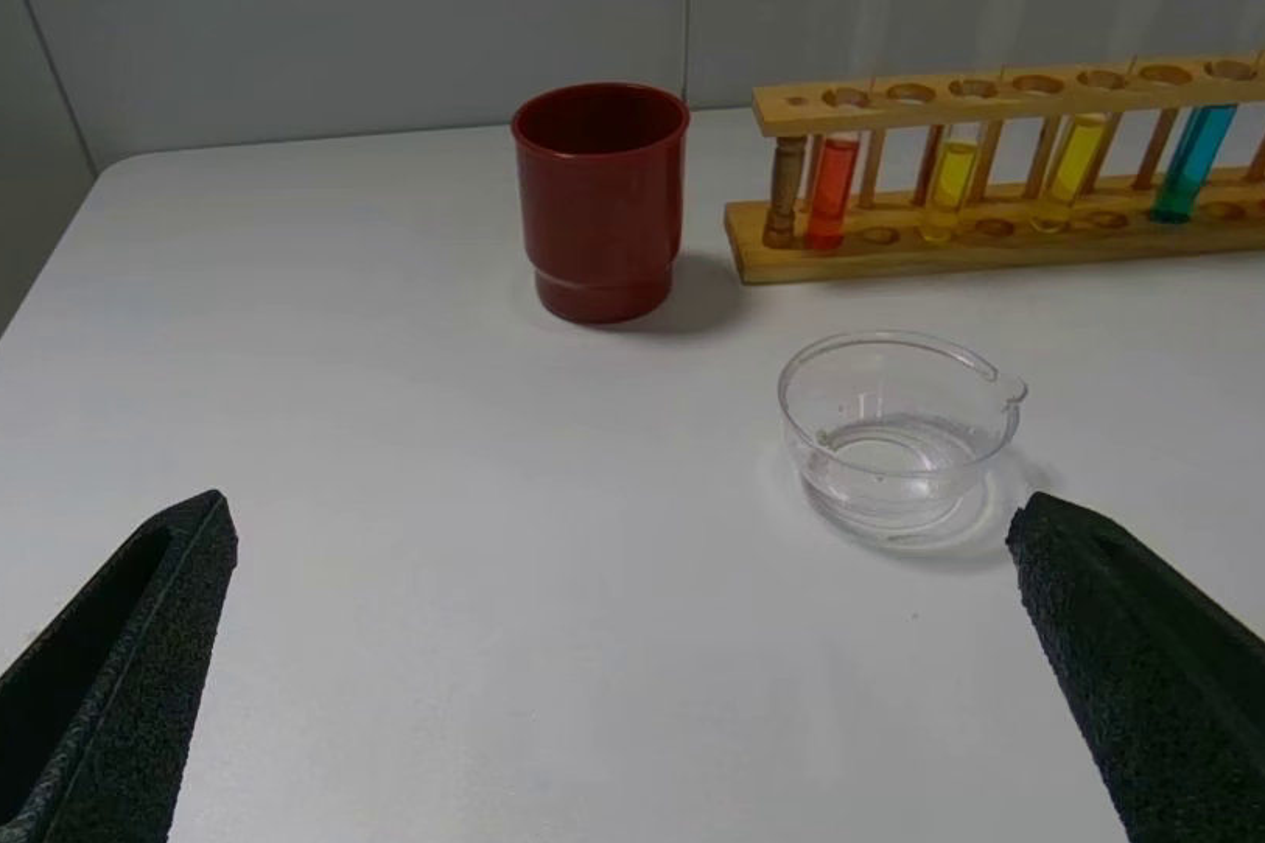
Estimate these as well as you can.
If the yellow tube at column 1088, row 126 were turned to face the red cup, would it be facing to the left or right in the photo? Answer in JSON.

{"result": "left"}

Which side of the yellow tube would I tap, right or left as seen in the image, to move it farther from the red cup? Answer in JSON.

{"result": "left"}

